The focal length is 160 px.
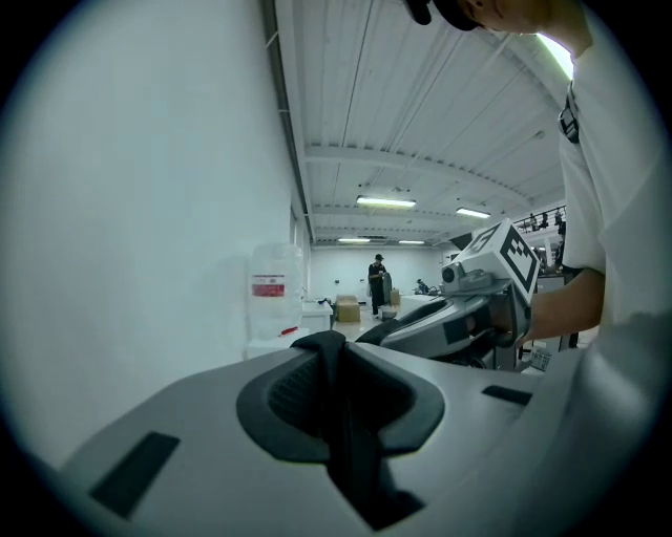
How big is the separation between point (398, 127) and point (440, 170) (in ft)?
3.86

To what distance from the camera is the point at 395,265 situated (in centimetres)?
574.8

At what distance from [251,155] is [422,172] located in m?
2.61

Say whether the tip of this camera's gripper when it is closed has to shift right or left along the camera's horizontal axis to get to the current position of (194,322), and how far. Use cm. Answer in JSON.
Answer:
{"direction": "left", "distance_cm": 47.3}

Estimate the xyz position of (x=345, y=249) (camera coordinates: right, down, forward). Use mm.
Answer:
(332, -581, 5570)

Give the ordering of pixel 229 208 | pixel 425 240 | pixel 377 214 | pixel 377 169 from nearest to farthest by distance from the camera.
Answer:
1. pixel 229 208
2. pixel 377 169
3. pixel 377 214
4. pixel 425 240

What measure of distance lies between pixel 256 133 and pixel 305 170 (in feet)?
5.07

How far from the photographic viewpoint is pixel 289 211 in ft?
7.01

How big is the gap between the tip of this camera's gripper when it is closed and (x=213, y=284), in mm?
644

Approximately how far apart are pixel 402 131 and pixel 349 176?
4.274 ft

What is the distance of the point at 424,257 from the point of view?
5.87 meters

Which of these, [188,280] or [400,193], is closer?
[188,280]

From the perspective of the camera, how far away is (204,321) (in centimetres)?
45.2

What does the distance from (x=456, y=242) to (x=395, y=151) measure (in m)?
6.00

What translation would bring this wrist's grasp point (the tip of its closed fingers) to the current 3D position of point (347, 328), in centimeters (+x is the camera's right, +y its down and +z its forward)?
(25.2, 152.0, 367.7)

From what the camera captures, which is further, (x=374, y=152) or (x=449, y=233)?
(x=449, y=233)

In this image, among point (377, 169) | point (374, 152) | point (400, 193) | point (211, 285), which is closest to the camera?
point (211, 285)

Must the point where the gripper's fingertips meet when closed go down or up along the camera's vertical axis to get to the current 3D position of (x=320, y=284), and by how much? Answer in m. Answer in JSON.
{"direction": "down", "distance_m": 0.617}

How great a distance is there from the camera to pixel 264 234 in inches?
44.89

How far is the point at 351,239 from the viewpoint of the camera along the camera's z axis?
522.9 cm

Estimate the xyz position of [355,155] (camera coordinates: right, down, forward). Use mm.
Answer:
(276, -1610, 2055)

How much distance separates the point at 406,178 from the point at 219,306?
11.483 feet

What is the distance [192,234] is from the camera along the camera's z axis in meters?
0.42

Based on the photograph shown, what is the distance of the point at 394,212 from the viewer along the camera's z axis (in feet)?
14.25

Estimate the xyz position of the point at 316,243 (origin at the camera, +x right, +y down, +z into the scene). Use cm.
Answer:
(-69.5, -75.8, 548.7)

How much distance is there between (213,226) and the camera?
0.54 m

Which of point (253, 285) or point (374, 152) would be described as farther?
point (374, 152)
